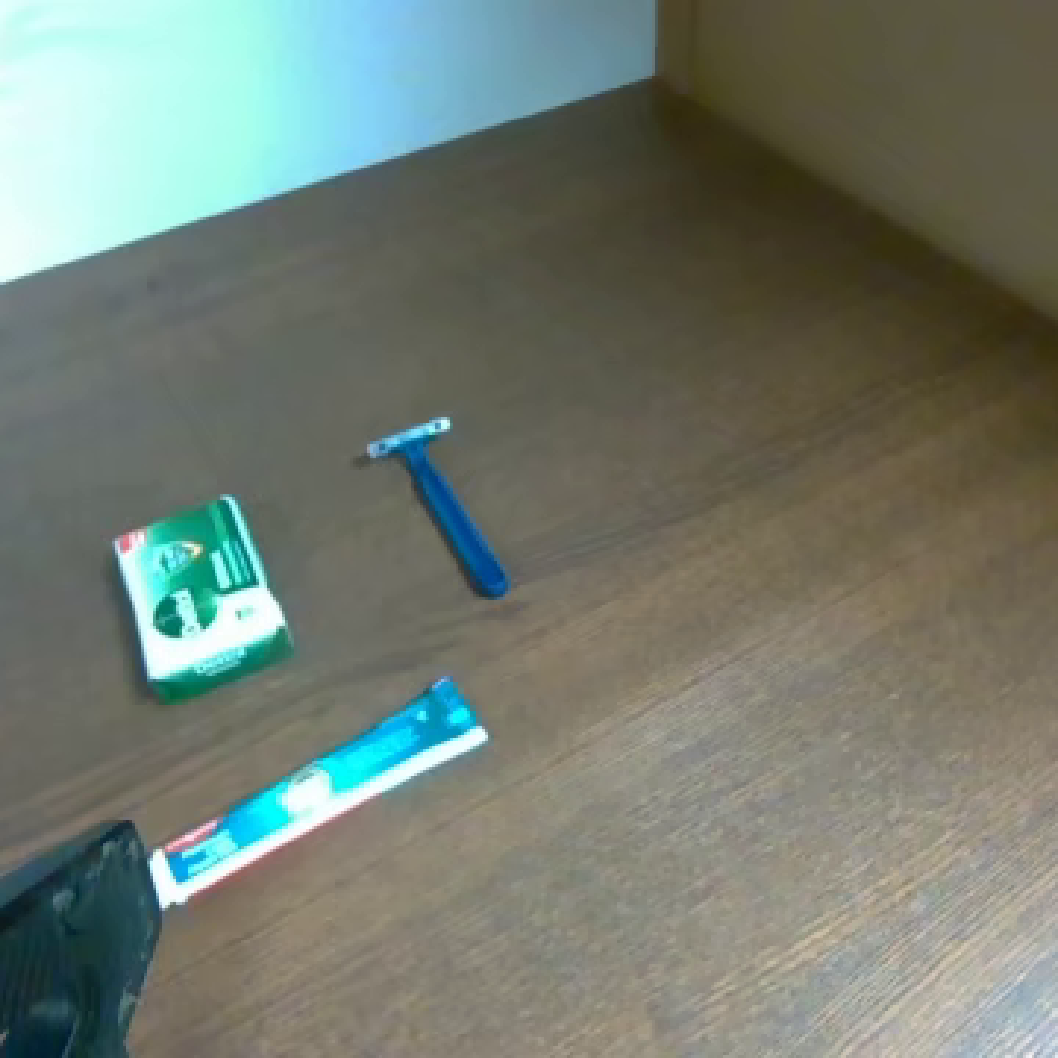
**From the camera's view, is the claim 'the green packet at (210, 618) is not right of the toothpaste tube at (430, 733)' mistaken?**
No

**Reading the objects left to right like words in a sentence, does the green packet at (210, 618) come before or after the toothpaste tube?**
Before

